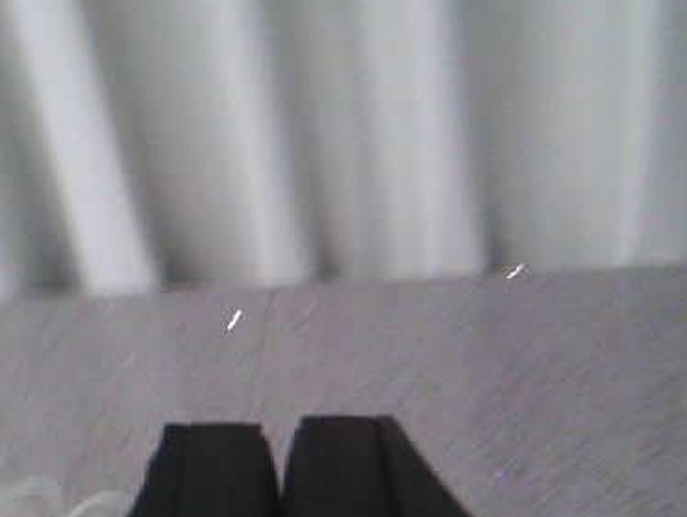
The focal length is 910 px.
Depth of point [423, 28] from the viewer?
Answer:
615 mm
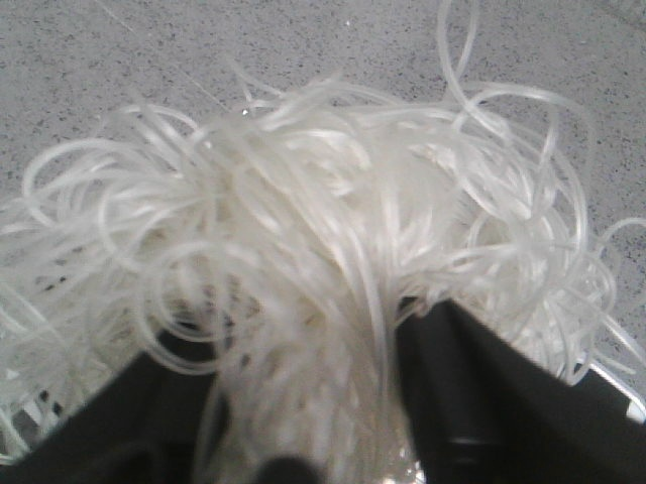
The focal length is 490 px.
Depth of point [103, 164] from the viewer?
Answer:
203 mm
